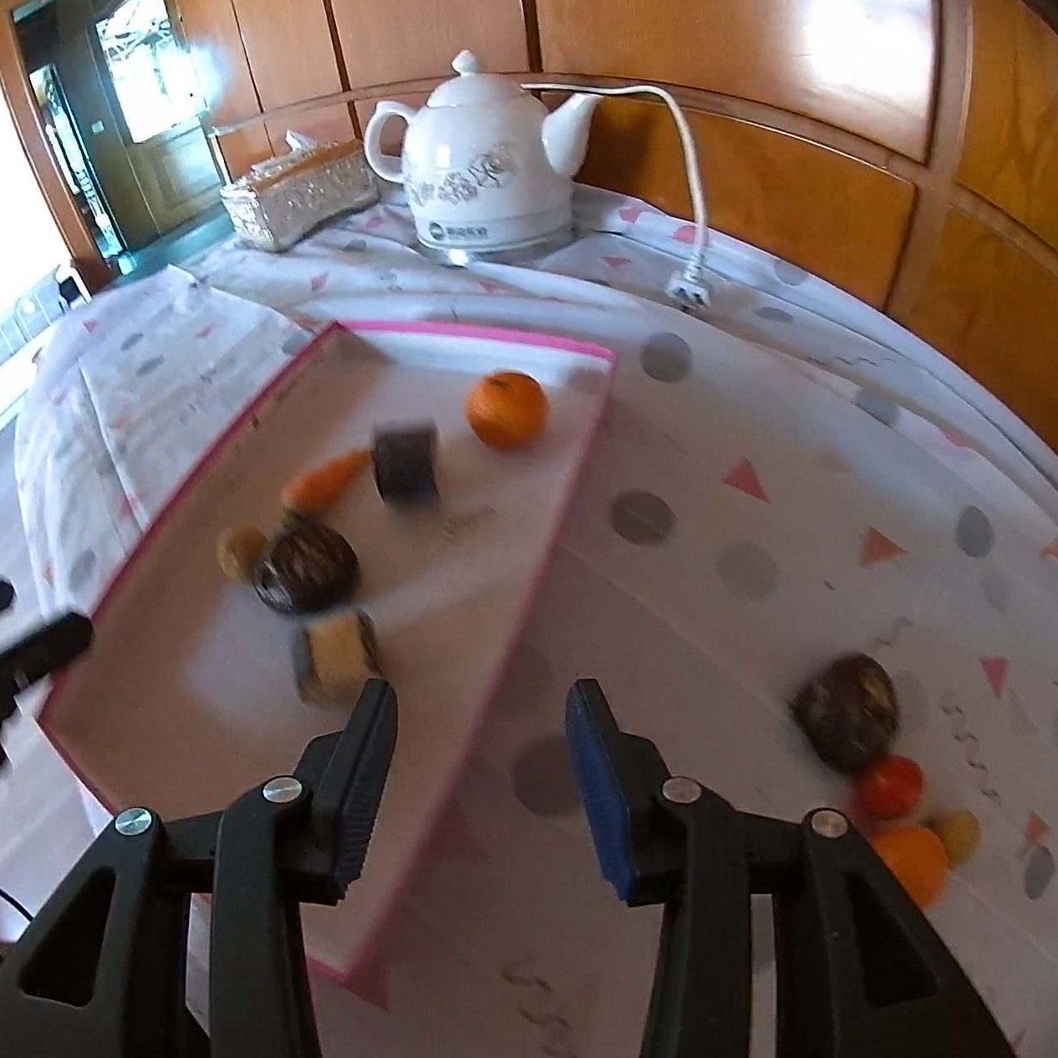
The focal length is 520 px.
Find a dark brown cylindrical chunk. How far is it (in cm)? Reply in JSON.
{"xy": [400, 452], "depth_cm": 23.1}
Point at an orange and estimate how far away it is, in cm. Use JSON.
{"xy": [507, 403], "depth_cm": 23.6}
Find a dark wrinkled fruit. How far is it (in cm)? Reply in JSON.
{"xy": [846, 712], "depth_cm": 15.2}
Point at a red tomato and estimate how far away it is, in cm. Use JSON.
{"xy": [892, 784], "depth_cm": 13.5}
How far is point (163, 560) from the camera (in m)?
0.24
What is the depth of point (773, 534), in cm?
22.2
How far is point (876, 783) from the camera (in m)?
0.14
